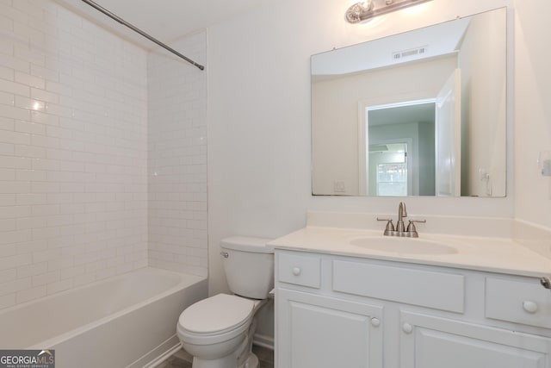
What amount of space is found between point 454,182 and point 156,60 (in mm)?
2534

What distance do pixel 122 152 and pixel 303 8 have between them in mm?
1828

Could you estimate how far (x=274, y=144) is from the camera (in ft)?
6.01

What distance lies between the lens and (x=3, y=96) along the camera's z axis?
5.13 ft

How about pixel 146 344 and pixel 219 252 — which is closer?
pixel 146 344

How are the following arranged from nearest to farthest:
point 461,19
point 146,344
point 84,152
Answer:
point 461,19, point 146,344, point 84,152

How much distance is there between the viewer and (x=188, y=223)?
222cm

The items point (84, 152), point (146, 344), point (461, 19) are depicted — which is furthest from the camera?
point (84, 152)

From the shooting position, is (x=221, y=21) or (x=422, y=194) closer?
(x=422, y=194)

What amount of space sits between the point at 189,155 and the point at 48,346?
144cm

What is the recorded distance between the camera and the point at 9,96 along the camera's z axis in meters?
1.59

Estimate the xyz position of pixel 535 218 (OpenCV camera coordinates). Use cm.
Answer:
(106, 14, 107)

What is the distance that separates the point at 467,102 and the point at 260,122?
1223 mm

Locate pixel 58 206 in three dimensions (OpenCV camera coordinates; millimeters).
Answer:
(-1514, 156, 1824)

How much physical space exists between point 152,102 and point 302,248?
6.77ft

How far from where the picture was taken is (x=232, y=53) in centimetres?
200

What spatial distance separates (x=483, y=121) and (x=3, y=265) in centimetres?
281

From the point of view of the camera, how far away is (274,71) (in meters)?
1.83

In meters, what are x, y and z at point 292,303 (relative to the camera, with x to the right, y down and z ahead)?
(0.08, 0.56, 1.21)

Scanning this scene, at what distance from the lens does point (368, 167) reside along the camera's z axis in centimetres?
157

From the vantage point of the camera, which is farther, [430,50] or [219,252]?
[219,252]

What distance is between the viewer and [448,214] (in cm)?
138

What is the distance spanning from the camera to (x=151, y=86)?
243 centimetres
